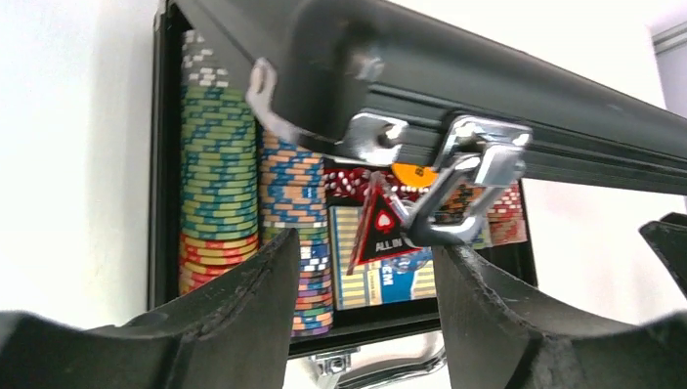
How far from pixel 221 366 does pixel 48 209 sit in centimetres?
19.4

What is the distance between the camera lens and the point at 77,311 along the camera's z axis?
8.47 inches

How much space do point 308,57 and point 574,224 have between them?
47.4 centimetres

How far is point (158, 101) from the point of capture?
226 mm

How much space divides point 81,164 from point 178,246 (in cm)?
6.9

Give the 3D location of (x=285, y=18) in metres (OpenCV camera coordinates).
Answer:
(-0.011, -0.035, 0.084)

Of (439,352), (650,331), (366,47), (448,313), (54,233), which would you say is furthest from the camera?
(439,352)

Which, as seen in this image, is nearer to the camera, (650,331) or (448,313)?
(650,331)

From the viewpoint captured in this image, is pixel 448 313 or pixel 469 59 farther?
pixel 448 313

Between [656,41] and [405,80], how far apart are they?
91.3 centimetres

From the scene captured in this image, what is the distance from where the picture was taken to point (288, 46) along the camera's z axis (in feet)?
0.27

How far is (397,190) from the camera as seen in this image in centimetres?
29.8

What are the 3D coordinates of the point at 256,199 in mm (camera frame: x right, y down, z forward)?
(-48, 3, 238)

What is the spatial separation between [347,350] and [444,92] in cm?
19.6

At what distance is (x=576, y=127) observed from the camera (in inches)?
4.58

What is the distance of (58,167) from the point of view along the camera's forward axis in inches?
8.77

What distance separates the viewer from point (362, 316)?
0.863ft

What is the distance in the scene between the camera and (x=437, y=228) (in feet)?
0.38

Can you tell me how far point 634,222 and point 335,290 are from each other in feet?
1.61

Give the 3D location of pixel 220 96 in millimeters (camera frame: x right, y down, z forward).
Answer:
(-66, -53, 229)

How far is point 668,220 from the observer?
28.9 cm

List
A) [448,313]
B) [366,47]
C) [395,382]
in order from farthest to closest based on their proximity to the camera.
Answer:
[395,382] → [448,313] → [366,47]

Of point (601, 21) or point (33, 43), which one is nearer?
point (33, 43)
